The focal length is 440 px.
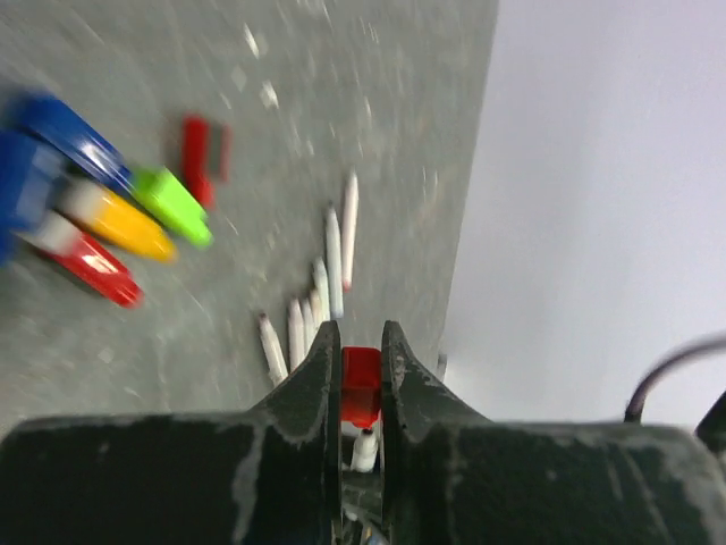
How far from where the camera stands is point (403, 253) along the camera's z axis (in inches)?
17.69

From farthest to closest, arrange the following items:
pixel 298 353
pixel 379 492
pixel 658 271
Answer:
pixel 658 271
pixel 298 353
pixel 379 492

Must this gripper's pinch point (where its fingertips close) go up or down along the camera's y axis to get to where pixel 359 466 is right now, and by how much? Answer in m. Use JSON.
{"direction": "down", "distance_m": 0.058}

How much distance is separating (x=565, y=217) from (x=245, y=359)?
576mm

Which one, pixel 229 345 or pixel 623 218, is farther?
pixel 623 218

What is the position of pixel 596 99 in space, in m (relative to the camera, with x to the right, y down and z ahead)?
(0.320, -0.244, 0.621)

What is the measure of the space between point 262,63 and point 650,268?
636 millimetres

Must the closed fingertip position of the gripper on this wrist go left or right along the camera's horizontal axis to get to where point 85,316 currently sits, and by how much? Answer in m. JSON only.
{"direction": "left", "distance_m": 0.094}

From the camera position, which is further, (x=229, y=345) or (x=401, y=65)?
(x=401, y=65)

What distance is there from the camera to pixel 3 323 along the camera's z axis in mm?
126

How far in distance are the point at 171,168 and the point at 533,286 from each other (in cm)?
63.8

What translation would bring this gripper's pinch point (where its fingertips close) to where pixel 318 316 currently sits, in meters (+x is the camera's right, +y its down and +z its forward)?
(-0.031, 0.010, 0.140)

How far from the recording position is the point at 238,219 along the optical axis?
0.688ft

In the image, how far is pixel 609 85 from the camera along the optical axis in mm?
612

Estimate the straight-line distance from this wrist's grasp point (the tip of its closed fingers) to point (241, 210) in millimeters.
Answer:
98

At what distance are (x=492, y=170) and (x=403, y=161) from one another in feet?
1.127

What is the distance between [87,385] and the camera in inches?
6.07

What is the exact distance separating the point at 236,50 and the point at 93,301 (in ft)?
0.381

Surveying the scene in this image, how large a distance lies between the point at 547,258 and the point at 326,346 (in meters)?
0.642

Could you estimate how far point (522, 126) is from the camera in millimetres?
663

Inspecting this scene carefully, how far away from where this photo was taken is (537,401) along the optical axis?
743 mm

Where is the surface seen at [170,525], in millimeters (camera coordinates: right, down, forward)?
(-14, 17, 30)

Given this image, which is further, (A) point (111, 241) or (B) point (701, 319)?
(B) point (701, 319)

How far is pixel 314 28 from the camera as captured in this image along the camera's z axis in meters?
0.233

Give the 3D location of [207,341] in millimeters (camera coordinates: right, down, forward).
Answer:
(-76, 32, 207)

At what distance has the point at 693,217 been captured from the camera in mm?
602

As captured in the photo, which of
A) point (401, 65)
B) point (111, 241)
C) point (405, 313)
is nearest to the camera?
point (111, 241)
